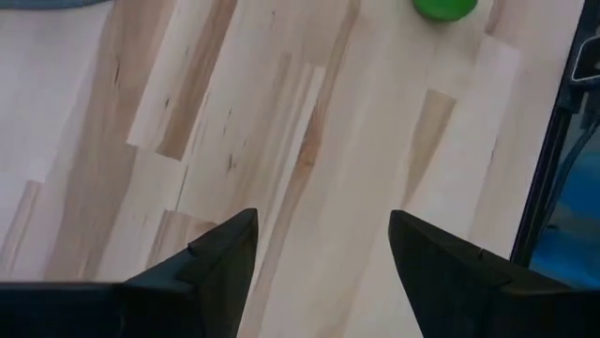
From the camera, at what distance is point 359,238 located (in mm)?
266

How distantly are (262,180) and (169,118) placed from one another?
0.089 meters

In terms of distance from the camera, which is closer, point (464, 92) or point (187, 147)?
point (187, 147)

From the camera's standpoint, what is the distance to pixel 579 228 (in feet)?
0.946

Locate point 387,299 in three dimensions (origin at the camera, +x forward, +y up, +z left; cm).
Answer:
(27.2, -11.5, -7.7)

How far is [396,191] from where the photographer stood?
27.1 centimetres

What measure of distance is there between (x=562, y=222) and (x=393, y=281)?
0.180 m

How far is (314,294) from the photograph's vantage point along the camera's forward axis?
26.1 centimetres

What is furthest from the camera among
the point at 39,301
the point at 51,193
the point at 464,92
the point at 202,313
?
the point at 464,92

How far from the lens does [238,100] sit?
248mm

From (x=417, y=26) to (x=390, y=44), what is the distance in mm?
32

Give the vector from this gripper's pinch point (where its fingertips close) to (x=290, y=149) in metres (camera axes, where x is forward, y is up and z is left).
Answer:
(0.146, 0.037, 0.020)

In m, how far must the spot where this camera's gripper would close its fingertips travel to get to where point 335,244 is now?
0.161

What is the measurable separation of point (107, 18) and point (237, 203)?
17.5 cm

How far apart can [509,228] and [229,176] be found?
268 mm

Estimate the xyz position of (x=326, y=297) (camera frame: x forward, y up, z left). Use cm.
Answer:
(26.2, -10.9, -2.1)

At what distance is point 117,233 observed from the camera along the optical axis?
23.4 centimetres

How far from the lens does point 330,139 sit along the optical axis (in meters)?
0.261

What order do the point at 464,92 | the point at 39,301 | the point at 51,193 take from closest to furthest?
the point at 39,301
the point at 51,193
the point at 464,92

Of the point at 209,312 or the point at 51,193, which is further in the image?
the point at 51,193

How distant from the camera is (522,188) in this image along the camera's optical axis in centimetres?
29.2

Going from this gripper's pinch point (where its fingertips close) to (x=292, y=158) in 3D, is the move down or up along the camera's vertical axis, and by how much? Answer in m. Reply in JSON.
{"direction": "up", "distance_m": 0.030}

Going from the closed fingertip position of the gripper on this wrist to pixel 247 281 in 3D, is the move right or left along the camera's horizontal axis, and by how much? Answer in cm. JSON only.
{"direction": "left", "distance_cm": 2.7}

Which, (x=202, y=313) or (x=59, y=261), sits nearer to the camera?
(x=202, y=313)

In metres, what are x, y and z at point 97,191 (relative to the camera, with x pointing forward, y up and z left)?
(0.232, -0.015, 0.158)

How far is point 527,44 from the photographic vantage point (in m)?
0.291

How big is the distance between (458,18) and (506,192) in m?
0.166
